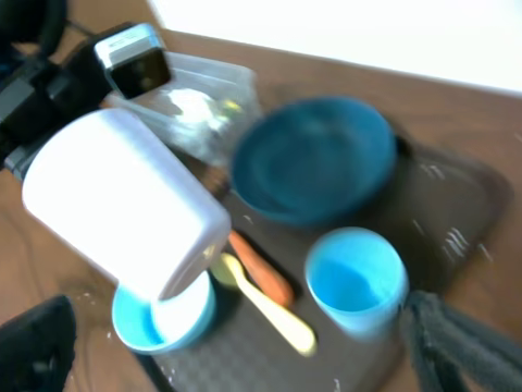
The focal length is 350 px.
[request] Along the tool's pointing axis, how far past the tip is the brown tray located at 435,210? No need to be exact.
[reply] Still 268 mm.
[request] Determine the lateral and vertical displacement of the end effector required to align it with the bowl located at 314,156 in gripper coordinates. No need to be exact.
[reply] It's 110 mm right and 82 mm down in the gripper's frame.
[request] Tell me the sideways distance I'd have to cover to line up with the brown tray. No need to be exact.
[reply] Approximately 218 mm right.
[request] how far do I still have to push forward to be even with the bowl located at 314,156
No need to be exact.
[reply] The bowl located at 314,156: 389 mm.
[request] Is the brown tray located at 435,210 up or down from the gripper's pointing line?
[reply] Shift down.
